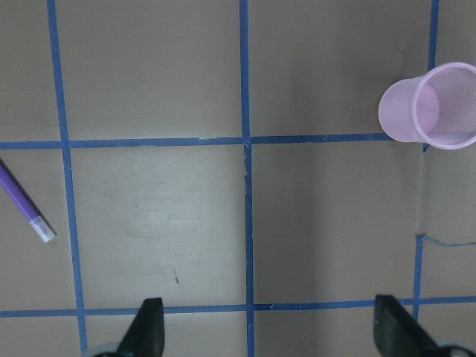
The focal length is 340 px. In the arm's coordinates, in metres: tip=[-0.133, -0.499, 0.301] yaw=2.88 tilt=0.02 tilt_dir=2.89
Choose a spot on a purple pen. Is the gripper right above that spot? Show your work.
Purple pen: at (26, 202)
Going straight down, the gripper lands at: (245, 196)
Gap right in the picture ≈ -0.294 m
Gap up in the picture ≈ -0.001 m
Picture right, in the arm's axes = (cos(yaw), sin(yaw)) = (cos(2.88), sin(2.88)) = (-0.966, 0.259)
Picture up, in the arm's axes = (-sin(yaw), cos(yaw)) = (-0.259, -0.966)
Move = gap right * picture right + gap up * picture up = -0.294 * (-0.966, 0.259) + (-0.001) * (-0.259, -0.966) = (0.284, -0.075) m
Target = tip + move = (-0.133, -0.499) + (0.284, -0.075) = (0.151, -0.574) m
Distance to move = sqrt(0.284^2 + (-0.075)^2) = 0.294 m
Lined up (within 0.02 m)? 0.294 >= 0.02, so no
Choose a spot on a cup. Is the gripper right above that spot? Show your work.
Cup: at (431, 111)
Going straight down, the gripper lands at: (245, 196)
Gap right in the picture ≈ 0.244 m
Gap up in the picture ≈ 0.108 m
Picture right, in the arm's axes = (cos(yaw), sin(yaw)) = (cos(2.88), sin(2.88)) = (-0.966, 0.259)
Picture up, in the arm's axes = (-sin(yaw), cos(yaw)) = (-0.259, -0.966)
Move = gap right * picture right + gap up * picture up = 0.244 * (-0.966, 0.259) + 0.108 * (-0.259, -0.966) = (-0.264, -0.041) m
Target = tip + move = (-0.133, -0.499) + (-0.264, -0.041) = (-0.397, -0.540) m
Distance to move = sqrt((-0.264)^2 + (-0.041)^2) = 0.267 m
Lined up (within 0.02 m)? 0.267 >= 0.02, so no
